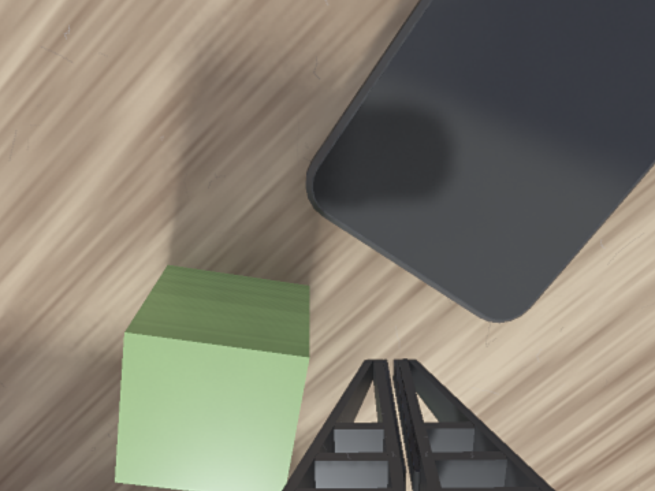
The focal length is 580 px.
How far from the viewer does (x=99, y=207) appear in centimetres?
16.2

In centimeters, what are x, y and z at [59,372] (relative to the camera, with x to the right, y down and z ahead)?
(-8.3, 3.9, 17.9)

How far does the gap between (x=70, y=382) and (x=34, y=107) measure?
0.084m

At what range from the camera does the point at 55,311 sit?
17.2 cm

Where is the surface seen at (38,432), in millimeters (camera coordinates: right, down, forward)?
(-93, 60, 186)

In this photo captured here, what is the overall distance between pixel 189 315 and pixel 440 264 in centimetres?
7.0

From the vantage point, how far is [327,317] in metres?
0.175

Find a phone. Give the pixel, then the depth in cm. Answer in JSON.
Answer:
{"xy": [557, 73], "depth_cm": 14.6}

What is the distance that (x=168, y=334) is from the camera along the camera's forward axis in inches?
5.16

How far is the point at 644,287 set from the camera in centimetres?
17.5

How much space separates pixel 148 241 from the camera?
16.6 cm

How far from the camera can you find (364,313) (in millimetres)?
175

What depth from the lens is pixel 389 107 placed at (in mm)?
147

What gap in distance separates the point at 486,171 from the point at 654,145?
1.75 inches

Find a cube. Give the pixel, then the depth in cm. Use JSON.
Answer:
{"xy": [214, 383], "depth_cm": 13.4}
